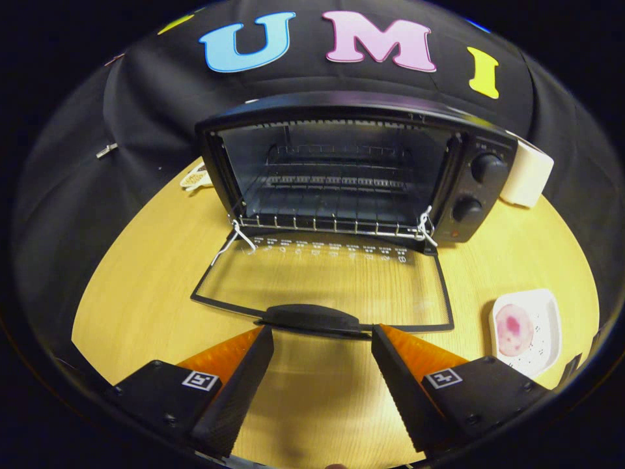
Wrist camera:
Can you tell if the wooden table near 151,273 is closer to the camera than the point at 348,108?

no

Is the point at 316,305 at a shallower depth than the point at 252,268?

yes

For this photo, is the point at 171,142 or the point at 423,104 closer to the camera?

I'd say the point at 423,104.

which one is more distant the point at 439,283 or the point at 183,137

Farther: the point at 183,137

Estimate the distance that separates the wooden table near 151,273 and the point at 183,137.

Around 24.2 in.

How much is the distance from the point at 348,108 to the point at 439,283?

It's about 9.3 in.

